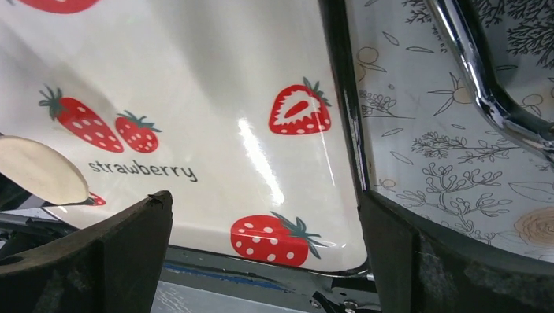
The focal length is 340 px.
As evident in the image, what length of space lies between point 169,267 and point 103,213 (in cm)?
12.3

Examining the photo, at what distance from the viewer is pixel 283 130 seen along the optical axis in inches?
7.21

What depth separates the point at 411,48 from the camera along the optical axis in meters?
0.131

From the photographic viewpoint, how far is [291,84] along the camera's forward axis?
0.159 meters

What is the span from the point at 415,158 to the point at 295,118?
0.209 feet

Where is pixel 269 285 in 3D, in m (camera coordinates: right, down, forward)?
(-0.008, 0.143, 0.375)

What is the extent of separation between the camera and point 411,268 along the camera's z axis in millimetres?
96

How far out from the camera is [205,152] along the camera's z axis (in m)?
0.220

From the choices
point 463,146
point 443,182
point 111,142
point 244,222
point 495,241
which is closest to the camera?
point 463,146

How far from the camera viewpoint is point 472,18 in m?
0.109

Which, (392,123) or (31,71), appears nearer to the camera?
(392,123)

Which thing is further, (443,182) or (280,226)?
(280,226)

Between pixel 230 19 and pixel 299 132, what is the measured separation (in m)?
0.067

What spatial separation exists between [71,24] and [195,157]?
10.3 cm

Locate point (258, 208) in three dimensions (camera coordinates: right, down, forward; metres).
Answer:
(-0.014, 0.038, 0.254)

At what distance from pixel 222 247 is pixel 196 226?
0.103ft

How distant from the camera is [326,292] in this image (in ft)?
1.092

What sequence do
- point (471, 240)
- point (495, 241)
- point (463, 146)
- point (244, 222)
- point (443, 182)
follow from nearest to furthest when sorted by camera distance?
point (471, 240)
point (463, 146)
point (443, 182)
point (495, 241)
point (244, 222)

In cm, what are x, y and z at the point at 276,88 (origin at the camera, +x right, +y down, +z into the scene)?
(-0.1, -3.3, 16.3)

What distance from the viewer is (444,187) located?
0.601ft

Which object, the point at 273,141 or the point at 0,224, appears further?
the point at 0,224

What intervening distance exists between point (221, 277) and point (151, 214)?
1.021ft

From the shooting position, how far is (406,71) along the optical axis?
0.139m
